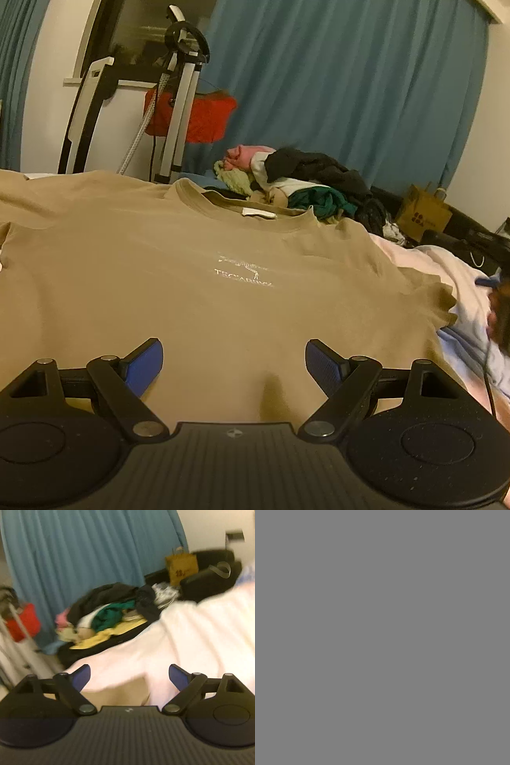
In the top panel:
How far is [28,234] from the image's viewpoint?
0.235m

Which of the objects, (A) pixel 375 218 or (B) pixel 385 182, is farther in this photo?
(B) pixel 385 182

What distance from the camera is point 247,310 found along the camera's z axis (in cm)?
24.7

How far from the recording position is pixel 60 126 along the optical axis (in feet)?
4.232

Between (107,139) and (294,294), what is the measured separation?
149.0cm

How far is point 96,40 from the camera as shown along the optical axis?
1.151 meters

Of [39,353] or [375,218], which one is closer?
[39,353]

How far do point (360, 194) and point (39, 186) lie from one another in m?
1.138

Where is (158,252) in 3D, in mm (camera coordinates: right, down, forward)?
(-97, -3, 282)

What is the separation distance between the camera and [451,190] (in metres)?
1.660

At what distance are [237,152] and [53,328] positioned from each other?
1.157 meters

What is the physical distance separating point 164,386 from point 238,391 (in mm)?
49

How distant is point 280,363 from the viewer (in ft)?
0.689

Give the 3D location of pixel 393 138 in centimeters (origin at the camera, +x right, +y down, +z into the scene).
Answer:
(81.1, -68.2, 146.3)

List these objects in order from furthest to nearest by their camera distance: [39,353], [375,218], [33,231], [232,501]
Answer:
[375,218] > [33,231] > [39,353] > [232,501]

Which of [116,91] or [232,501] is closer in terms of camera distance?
[232,501]

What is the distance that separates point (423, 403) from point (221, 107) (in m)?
1.097

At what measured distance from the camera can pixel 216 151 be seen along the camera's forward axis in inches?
53.84

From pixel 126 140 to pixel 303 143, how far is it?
93.8 centimetres

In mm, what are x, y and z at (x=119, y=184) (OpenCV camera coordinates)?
(-201, -110, 397)

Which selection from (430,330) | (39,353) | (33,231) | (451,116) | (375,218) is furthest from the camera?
(451,116)

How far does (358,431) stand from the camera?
0.055 m

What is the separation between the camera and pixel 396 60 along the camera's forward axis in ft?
4.039
